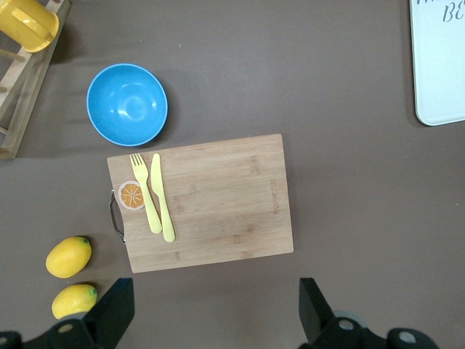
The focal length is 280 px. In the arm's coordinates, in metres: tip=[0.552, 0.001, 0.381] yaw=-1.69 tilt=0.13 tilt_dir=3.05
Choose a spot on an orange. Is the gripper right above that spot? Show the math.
Orange: pixel (129, 192)
Spot straight below the gripper: (228, 168)
Gap right in the picture ≈ -0.188 m
Gap up in the picture ≈ -0.040 m
Picture right, in the arm's axes = (cos(yaw), sin(yaw)) = (cos(-1.69), sin(-1.69)) = (-0.119, -0.993)
Picture up, in the arm's axes = (-sin(yaw), cos(yaw)) = (0.993, -0.119)
Move = gap right * picture right + gap up * picture up = -0.188 * (-0.119, -0.993) + (-0.040) * (0.993, -0.119) = (-0.017, 0.191) m
Target = tip + move = (0.552, 0.001) + (-0.017, 0.191) = (0.535, 0.192) m
Distance to move = sqrt((-0.017)^2 + 0.191^2) = 0.192 m
Lined up (within 0.02 m)? 0.192 >= 0.02, so no
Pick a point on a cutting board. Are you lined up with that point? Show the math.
Cutting board: pixel (227, 185)
Spot straight below the gripper: (228, 168)
Gap right in the picture ≈ -0.004 m
Gap up in the picture ≈ -0.033 m
Picture right, in the arm's axes = (cos(yaw), sin(yaw)) = (cos(-1.69), sin(-1.69)) = (-0.119, -0.993)
Picture up, in the arm's axes = (-sin(yaw), cos(yaw)) = (0.993, -0.119)
Move = gap right * picture right + gap up * picture up = -0.004 * (-0.119, -0.993) + (-0.033) * (0.993, -0.119) = (-0.032, 0.008) m
Target = tip + move = (0.552, 0.001) + (-0.032, 0.008) = (0.520, 0.009) m
Distance to move = sqrt((-0.032)^2 + 0.008^2) = 0.033 m
Lined up (within 0.02 m)? 0.033 >= 0.02, so no
